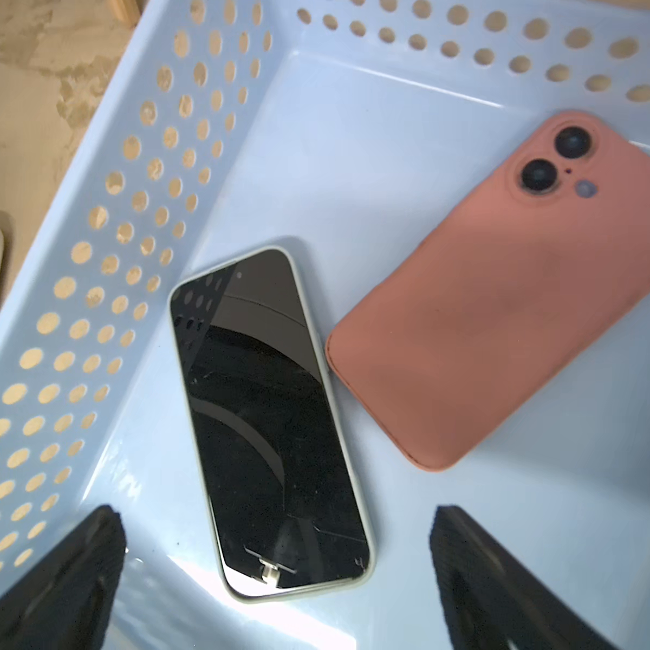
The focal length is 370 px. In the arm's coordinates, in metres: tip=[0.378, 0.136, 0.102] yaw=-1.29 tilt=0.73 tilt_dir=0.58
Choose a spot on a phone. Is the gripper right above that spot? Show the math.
Phone: pixel (291, 533)
Going straight down, the gripper lands at: (320, 480)
Gap right in the image ≈ -0.014 m
Gap up in the image ≈ -0.022 m
Image right, in the arm's axes = (cos(yaw), sin(yaw)) = (cos(-1.29), sin(-1.29)) = (0.277, -0.961)
Image up, in the arm's axes = (-sin(yaw), cos(yaw)) = (0.961, 0.277)
Move = gap right × image right + gap up × image up = -0.014 × (0.277, -0.961) + (-0.022) × (0.961, 0.277) = (-0.025, 0.007) m
Target = tip + move = (0.378, 0.136) + (-0.025, 0.007) = (0.353, 0.143) m
Length of the move = √((-0.025)² + 0.007²) = 0.026 m
Lined up (within 0.02 m)? 0.026 ≥ 0.02, so no
